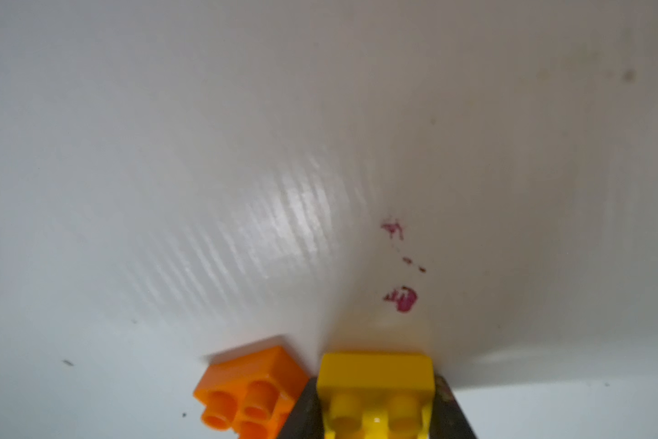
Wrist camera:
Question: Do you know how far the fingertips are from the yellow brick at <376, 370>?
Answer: 1.3 centimeters in a straight line.

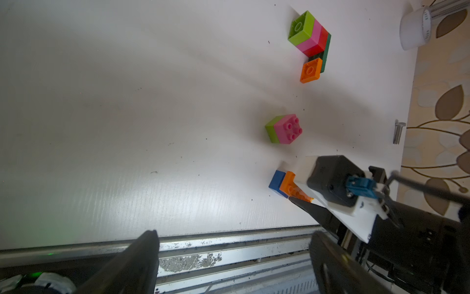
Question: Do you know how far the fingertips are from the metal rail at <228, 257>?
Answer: 17.8 centimeters in a straight line.

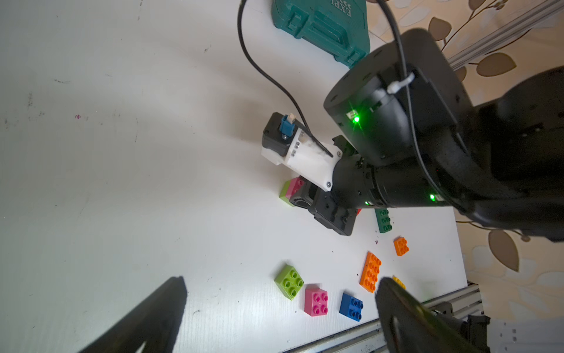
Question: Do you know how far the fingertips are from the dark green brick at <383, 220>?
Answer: 41.2 centimeters in a straight line.

